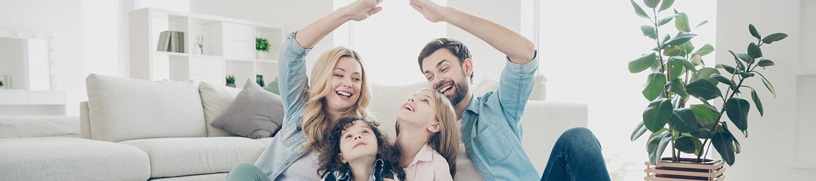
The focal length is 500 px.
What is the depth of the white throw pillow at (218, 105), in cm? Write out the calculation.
Endpoints: (219, 84), (219, 136)
Physical size ≈ 32.5 cm
Size in the image = 136 − 84 = 52 px
Depth = focal length × physical size ÷ size in the image = 500 × 32.5 ÷ 52 = 312.5 cm
